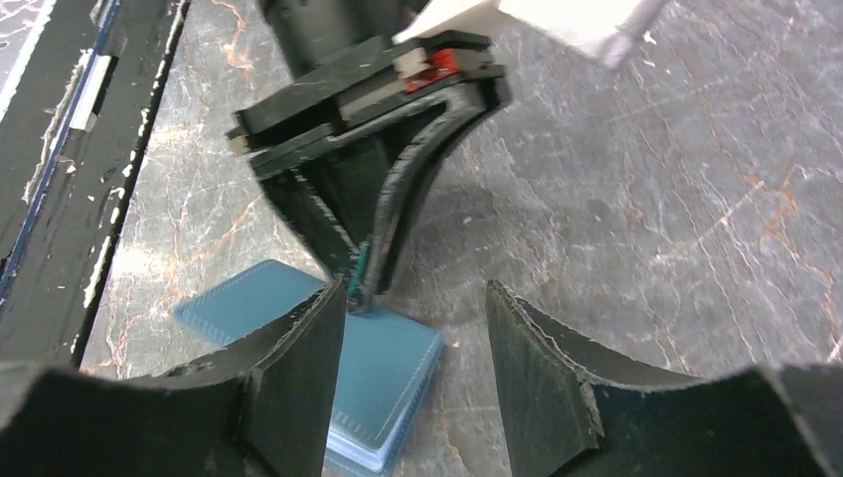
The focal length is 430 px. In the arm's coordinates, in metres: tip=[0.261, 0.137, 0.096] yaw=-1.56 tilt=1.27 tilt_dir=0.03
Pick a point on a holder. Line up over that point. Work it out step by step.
Holder: at (393, 373)
Going straight down, the gripper lands at: (427, 326)
Error right in the image ≈ -0.015 m
Error up in the image ≈ -0.024 m
Image right, in the arm's axes = (cos(yaw), sin(yaw)) = (cos(-1.56), sin(-1.56)) = (0.011, -1.000)
Image up, in the arm's axes = (-sin(yaw), cos(yaw)) = (1.000, 0.011)
Move = error right * image right + error up * image up = -0.015 * (0.011, -1.000) + (-0.024) * (1.000, 0.011) = (-0.024, 0.015) m
Goal = tip + move = (0.261, 0.137) + (-0.024, 0.015) = (0.237, 0.152) m
Length of the move = sqrt((-0.024)^2 + 0.015^2) = 0.028 m
Lined up already (within 0.02 m)? 0.028 >= 0.02, so no
